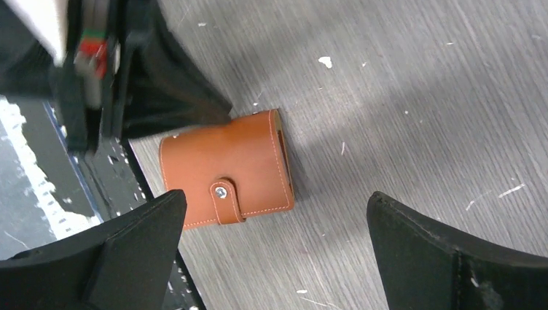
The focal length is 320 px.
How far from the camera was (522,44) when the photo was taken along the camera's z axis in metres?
0.192

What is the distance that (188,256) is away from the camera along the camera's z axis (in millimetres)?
289

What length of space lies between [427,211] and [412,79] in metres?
0.093

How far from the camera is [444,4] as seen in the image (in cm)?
20.2

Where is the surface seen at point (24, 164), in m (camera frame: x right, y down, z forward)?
(-0.262, 0.010, 0.332)

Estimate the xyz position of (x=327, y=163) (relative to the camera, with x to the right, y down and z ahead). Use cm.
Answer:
(4.1, 0.6, 23.9)

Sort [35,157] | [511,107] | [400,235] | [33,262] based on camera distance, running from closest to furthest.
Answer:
[33,262] < [400,235] < [511,107] < [35,157]

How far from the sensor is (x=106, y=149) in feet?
0.988

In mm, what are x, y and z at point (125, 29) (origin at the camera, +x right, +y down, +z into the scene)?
(-62, -52, 133)

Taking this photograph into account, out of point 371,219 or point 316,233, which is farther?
point 316,233

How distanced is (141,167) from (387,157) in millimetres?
214

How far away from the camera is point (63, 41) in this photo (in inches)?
4.95

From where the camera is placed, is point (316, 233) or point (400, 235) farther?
point (316, 233)

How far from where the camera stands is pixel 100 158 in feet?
0.999

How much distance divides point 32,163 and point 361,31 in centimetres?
34.3

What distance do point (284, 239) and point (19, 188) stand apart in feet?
0.968

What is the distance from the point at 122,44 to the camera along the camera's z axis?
137mm

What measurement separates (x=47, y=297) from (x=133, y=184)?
250 mm

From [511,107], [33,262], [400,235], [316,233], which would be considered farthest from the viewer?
[316,233]

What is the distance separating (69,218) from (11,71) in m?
0.234

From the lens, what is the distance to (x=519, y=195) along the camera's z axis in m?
0.202

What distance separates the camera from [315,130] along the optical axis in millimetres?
238
